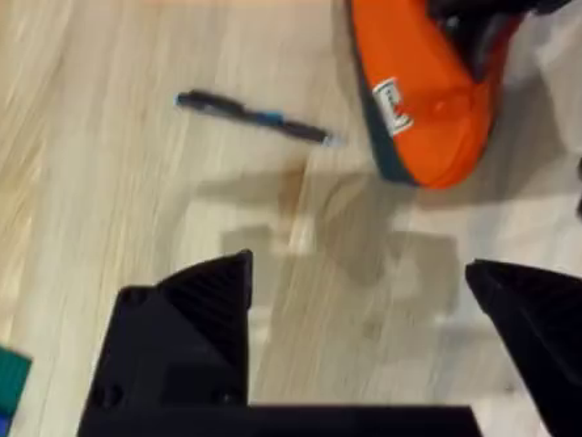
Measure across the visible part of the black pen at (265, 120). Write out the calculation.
Physical size ~ 13.8 cm
Opposite edges: (178, 94), (337, 142)
Size in the image = sqrt((337 - 178)**2 + (142 - 94)**2) = 166 px
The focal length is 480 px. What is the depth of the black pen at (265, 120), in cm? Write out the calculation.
Depth = focal length * physical size / size in the image = 480 * 13.8 / 166 = 39.9 cm
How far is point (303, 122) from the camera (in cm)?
39.5
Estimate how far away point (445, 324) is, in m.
0.39
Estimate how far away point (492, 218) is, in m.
0.38
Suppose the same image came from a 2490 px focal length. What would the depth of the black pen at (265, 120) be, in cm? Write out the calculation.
Depth = focal length * physical size / size in the image = 2490 * 13.8 / 166 = 207.0 cm
